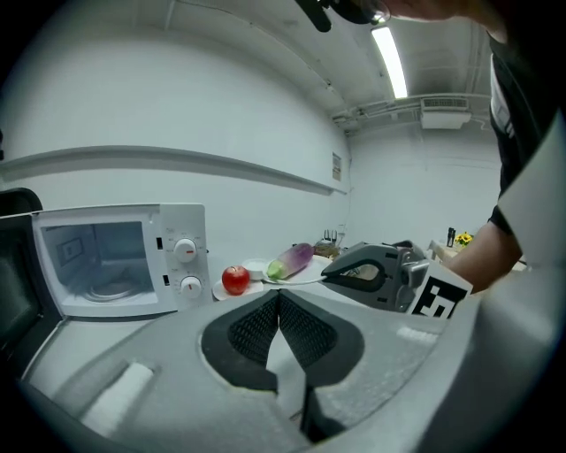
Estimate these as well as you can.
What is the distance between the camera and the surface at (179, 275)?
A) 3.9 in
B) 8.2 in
B) 8.2 in
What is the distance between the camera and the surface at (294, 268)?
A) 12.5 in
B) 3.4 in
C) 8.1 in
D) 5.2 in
C) 8.1 in
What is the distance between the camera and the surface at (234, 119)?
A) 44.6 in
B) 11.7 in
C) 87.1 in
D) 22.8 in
A) 44.6 in
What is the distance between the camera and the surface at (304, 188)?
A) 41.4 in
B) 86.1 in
B) 86.1 in
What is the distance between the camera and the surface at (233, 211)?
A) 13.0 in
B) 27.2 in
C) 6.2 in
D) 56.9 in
D) 56.9 in
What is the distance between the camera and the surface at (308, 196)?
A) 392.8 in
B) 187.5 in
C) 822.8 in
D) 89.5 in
D) 89.5 in
